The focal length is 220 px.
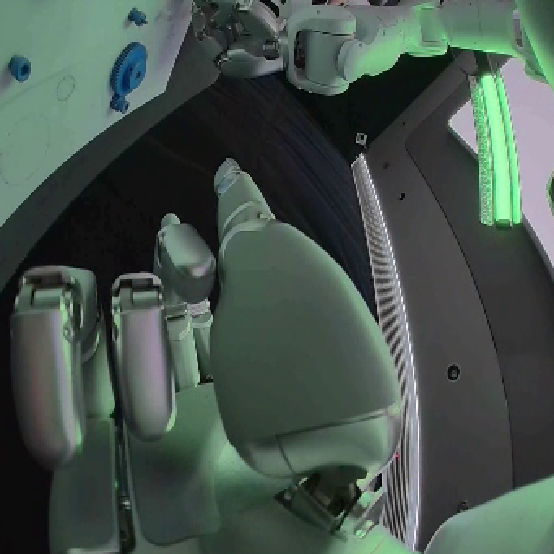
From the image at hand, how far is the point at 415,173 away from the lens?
184.1 cm

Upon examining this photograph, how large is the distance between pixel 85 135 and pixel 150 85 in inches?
5.73

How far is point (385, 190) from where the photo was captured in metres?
2.102

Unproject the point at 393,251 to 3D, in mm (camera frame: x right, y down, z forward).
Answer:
(1009, -159, 1762)

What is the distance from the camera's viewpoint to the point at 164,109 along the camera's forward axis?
40.8cm

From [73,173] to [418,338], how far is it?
172.3 cm

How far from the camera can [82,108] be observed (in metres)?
0.148

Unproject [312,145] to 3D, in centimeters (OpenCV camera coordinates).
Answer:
(36.5, -97.6, 191.1)

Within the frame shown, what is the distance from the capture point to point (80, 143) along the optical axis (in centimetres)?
18.1

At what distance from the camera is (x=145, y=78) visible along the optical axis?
23.9 centimetres

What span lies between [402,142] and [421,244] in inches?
46.34

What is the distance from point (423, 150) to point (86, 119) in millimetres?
2539

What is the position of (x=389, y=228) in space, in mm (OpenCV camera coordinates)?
(1047, -337, 1897)

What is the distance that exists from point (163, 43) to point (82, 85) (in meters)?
0.157

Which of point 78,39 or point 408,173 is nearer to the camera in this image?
point 78,39

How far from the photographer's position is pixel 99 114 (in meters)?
0.187

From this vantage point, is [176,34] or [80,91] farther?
[176,34]

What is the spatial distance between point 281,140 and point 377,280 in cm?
117.3

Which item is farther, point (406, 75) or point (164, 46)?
point (406, 75)

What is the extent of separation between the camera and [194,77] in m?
0.448

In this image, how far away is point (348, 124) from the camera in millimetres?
2507

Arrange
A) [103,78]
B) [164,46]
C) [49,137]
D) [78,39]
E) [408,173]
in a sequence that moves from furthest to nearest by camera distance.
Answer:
[408,173]
[164,46]
[103,78]
[49,137]
[78,39]

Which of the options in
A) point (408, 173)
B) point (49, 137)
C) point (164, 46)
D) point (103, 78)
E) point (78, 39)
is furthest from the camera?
point (408, 173)
